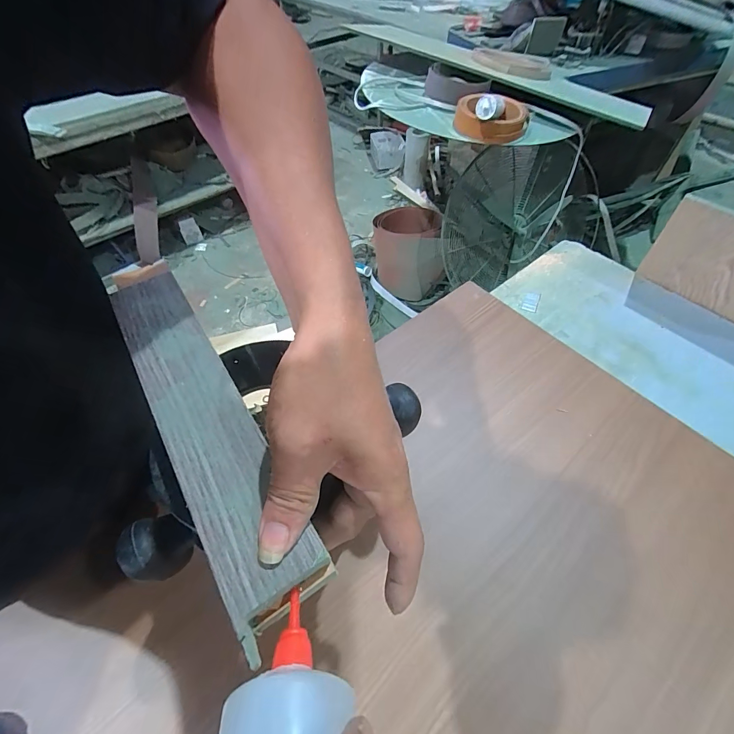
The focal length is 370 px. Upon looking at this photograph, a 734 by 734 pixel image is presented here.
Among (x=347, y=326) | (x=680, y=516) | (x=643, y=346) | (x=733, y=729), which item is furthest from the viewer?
(x=643, y=346)

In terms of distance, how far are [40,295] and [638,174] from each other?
277.6cm

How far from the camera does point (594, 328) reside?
758 mm

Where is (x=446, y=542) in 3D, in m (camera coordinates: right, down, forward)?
(0.099, 0.218, 0.465)

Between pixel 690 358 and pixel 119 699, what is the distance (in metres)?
1.00

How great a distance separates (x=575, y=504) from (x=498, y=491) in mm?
97

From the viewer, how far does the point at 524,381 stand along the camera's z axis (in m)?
0.60

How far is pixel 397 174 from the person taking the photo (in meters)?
2.32

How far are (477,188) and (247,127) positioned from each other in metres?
1.62

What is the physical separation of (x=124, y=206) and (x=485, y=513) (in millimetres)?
1972

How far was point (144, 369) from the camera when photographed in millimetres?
263

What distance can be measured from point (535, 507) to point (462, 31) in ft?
6.36

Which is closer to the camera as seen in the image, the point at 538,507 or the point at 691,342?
the point at 538,507

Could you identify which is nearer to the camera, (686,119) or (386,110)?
(386,110)

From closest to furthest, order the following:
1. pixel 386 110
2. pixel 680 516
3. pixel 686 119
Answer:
1. pixel 680 516
2. pixel 386 110
3. pixel 686 119

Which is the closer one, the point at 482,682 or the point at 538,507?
the point at 482,682

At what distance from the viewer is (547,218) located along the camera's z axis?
1670 mm

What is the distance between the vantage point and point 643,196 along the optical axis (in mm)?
2010

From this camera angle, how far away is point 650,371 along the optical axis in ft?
2.26

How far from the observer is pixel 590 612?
41.5cm

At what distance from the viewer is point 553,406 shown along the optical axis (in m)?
0.57

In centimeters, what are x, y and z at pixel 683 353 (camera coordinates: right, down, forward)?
(60.7, -2.7, 71.5)

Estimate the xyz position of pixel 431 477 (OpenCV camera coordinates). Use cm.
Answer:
(8.9, 15.3, 51.6)
